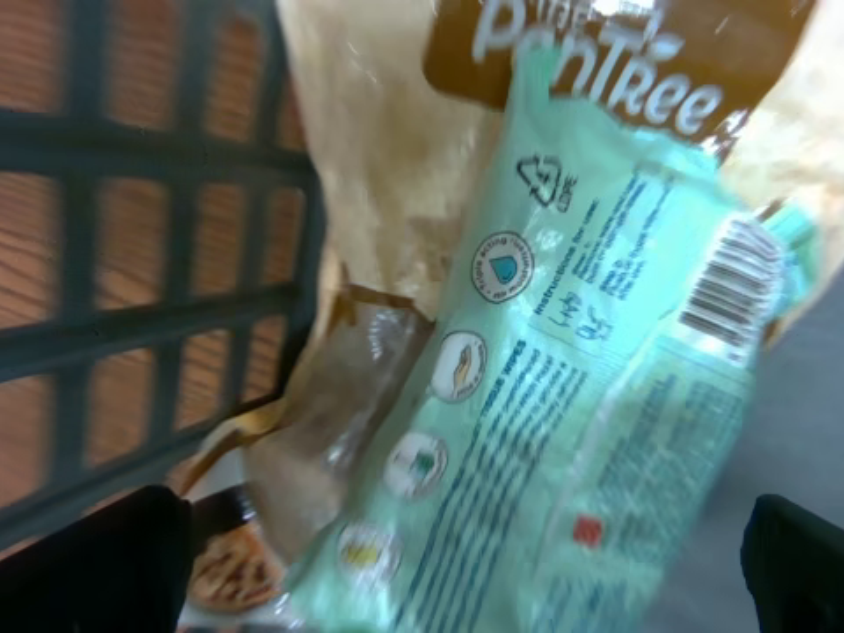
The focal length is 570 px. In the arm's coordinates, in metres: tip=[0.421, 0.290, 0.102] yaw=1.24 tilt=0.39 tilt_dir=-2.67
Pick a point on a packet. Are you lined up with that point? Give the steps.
Packet: at (552, 442)
Going straight down, the gripper lands at: (484, 471)
Gap right in the image: about 0.013 m
Gap up in the image: about 0.005 m
Image right, in the arm's axes = (cos(yaw), sin(yaw)) = (cos(1.24), sin(1.24)) = (0.325, 0.946)
Image up, in the arm's axes = (-sin(yaw), cos(yaw)) = (-0.946, 0.325)
Move = gap right * image right + gap up * image up = 0.013 * (0.325, 0.946) + 0.005 * (-0.946, 0.325) = (-0.001, 0.014) m
Goal = tip + move = (0.421, 0.290) + (-0.001, 0.014) = (0.420, 0.304) m
Length of the move = sqrt((-0.001)^2 + 0.014^2) = 0.014 m
Lined up (within 0.02 m)? 0.014 < 0.02, so yes
